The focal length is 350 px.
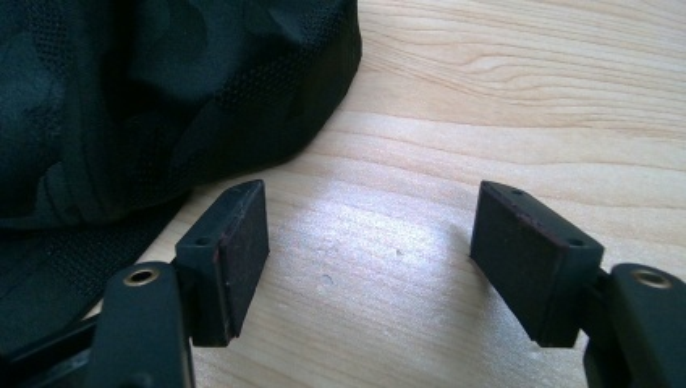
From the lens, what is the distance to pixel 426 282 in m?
0.10

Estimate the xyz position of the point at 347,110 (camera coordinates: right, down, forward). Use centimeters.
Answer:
(0.2, -3.1, 13.1)

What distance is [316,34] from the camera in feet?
0.32

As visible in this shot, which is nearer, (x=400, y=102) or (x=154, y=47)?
(x=154, y=47)

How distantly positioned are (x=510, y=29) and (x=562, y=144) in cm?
6.3

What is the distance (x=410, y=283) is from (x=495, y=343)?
27 mm

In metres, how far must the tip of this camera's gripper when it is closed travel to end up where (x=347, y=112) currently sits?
0.04

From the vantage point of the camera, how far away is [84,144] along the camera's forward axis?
0.07 metres

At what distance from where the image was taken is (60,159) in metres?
0.08

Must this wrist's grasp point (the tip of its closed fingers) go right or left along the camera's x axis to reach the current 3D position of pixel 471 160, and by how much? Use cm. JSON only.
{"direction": "right", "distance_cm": 3.5}

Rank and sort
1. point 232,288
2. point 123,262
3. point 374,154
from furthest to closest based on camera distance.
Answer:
1. point 374,154
2. point 123,262
3. point 232,288

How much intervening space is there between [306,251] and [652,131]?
13.2cm

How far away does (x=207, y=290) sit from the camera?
65 millimetres

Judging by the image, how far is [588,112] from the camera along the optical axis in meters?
0.13

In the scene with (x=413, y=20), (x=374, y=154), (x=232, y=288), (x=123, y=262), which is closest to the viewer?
(x=232, y=288)

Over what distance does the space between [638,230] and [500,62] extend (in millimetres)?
79

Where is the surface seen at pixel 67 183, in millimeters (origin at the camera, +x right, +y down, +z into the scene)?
(-61, -3, 78)

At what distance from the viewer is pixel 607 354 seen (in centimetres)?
5.7

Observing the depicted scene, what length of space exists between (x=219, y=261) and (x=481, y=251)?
0.06 metres

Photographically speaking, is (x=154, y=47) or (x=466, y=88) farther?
(x=466, y=88)

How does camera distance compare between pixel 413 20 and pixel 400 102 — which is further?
pixel 413 20

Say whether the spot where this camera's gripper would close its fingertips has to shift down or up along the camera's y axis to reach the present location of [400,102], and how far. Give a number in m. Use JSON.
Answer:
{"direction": "up", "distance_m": 0.043}

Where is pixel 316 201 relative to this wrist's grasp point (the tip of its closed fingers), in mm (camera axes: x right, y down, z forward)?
(-17, -6, 0)

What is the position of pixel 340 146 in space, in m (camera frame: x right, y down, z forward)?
(0.000, -0.017, 0.123)

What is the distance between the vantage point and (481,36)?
0.15 meters

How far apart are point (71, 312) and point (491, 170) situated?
13.2 centimetres

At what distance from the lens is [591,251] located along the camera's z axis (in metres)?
0.06
